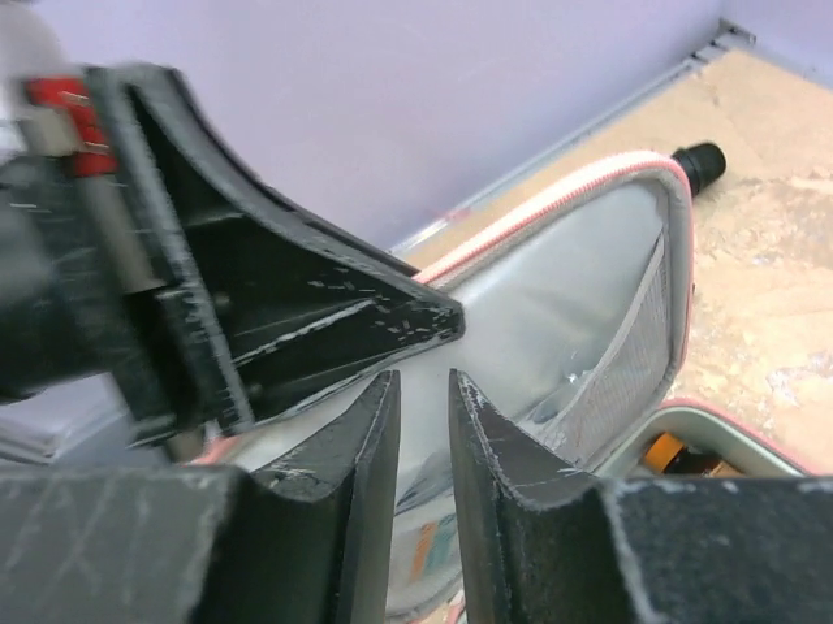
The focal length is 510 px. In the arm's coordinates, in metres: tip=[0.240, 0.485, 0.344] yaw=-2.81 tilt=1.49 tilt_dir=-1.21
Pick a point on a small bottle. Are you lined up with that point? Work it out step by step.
Small bottle: at (669, 455)
Where the gripper would land if lowered straight down: (554, 565)
Offset right in the image ≈ 0.096 m
Offset up in the image ≈ 0.062 m
Image right, in the arm's axes = (cos(yaw), sin(yaw)) = (cos(-2.81), sin(-2.81)) = (-0.946, -0.326)
Image up, in the arm's axes = (-sin(yaw), cos(yaw)) = (0.326, -0.946)
Move = offset right × image right + offset up × image up = 0.096 × (-0.946, -0.326) + 0.062 × (0.326, -0.946) = (-0.071, -0.090) m
Target = tip + move = (0.240, 0.485) + (-0.071, -0.090) = (0.169, 0.395) m
Length of the move = √((-0.071)² + (-0.090)²) = 0.115 m
Lined up (within 0.02 m)? 0.115 ≥ 0.02, so no
